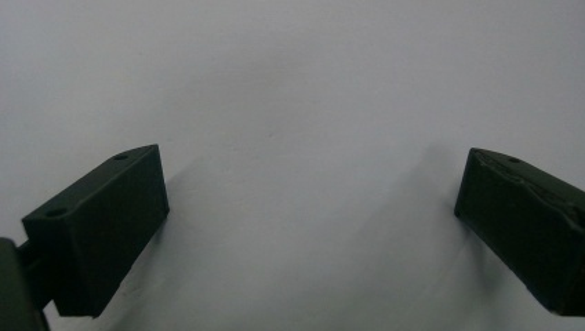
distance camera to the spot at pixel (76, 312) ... 2 inches
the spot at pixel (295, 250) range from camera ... 4 inches
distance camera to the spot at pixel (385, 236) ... 4 inches
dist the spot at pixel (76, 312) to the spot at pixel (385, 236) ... 3 inches
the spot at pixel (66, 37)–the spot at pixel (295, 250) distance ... 5 inches
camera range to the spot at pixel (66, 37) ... 5 inches
